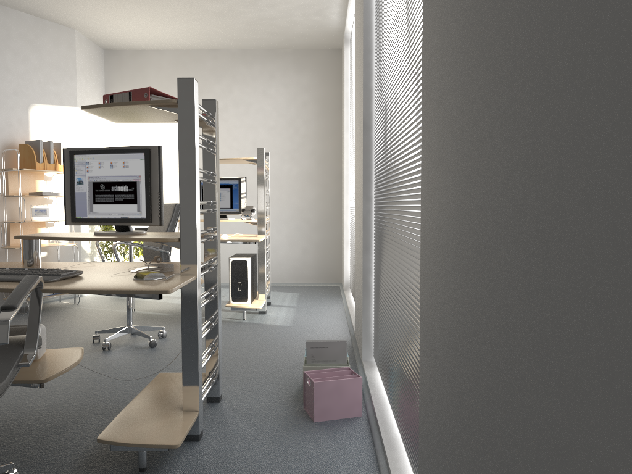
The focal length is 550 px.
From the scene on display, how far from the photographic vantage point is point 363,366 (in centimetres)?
332

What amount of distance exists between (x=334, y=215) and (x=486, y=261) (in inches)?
243

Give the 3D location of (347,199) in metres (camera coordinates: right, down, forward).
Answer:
(0.36, -0.42, 6.17)

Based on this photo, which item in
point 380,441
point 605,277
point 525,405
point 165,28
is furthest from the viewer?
point 165,28

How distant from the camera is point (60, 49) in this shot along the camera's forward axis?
595 centimetres

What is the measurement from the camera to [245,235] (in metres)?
5.42

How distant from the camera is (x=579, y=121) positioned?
0.53 metres

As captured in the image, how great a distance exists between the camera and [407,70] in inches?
80.5

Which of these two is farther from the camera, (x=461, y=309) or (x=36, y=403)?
(x=36, y=403)

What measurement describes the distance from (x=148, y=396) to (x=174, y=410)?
238 mm

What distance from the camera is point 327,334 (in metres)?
4.35

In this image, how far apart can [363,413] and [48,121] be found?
192 inches

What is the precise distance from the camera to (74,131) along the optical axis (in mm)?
6124

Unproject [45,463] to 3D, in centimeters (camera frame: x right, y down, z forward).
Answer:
(-108, 91, 219)

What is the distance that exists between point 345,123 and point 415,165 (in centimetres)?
435

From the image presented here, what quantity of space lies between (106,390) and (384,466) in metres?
1.71

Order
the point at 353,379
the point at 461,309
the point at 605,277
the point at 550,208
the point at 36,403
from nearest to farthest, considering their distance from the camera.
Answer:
the point at 605,277 → the point at 550,208 → the point at 461,309 → the point at 353,379 → the point at 36,403

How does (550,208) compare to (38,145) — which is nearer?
(550,208)

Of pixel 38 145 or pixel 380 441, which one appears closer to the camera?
pixel 380 441

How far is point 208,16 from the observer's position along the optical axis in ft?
18.6

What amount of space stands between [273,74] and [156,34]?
1455 mm

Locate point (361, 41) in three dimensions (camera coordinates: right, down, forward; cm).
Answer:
(29, -124, 347)

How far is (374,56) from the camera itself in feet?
10.9
